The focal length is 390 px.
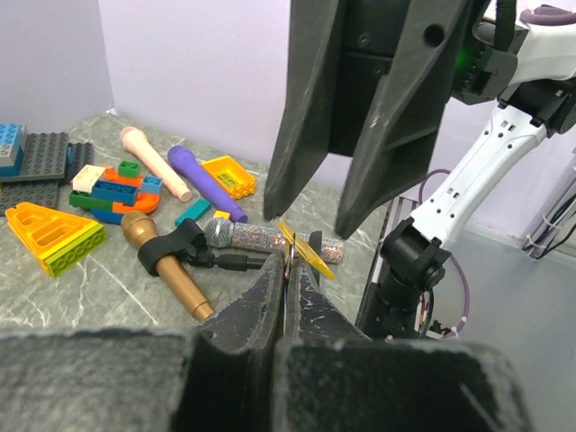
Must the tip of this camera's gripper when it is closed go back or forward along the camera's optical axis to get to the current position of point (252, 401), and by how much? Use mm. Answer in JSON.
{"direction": "back", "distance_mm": 94}

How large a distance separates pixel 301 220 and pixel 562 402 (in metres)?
0.490

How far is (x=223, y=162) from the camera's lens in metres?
0.799

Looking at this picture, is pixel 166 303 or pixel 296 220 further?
pixel 296 220

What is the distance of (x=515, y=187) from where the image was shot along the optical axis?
73.4 cm

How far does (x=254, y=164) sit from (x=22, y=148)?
0.422 meters

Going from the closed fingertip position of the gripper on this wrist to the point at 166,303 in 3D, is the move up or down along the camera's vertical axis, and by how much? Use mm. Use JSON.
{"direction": "down", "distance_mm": 106}

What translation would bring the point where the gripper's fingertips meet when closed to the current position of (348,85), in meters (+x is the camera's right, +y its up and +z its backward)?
(0.027, 0.079, -0.032)

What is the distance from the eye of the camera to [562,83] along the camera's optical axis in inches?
16.33

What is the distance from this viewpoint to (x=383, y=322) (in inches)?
22.38

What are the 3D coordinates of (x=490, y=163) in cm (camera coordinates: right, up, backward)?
(25.3, 6.6, -47.2)

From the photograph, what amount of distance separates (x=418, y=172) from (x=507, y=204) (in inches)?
27.52

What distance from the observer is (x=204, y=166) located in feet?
2.557

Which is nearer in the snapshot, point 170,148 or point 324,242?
point 324,242

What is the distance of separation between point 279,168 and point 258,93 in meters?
0.718

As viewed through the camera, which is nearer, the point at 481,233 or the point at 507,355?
the point at 507,355

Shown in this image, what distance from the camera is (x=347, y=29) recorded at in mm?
171

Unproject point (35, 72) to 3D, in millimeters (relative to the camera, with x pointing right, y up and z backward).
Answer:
(-473, 270, -747)

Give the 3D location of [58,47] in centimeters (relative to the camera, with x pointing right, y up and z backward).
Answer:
(-44.5, 32.7, -77.0)

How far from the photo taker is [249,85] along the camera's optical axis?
0.806 meters

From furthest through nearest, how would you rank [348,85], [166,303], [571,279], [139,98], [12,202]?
[139,98] > [571,279] > [12,202] > [166,303] > [348,85]

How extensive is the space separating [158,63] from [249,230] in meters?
0.469

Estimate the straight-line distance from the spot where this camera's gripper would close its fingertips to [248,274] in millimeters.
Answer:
480

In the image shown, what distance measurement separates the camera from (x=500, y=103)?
18.02 inches

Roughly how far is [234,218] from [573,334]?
603 mm

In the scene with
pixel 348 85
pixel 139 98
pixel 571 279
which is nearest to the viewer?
pixel 348 85

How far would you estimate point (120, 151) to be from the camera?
823mm
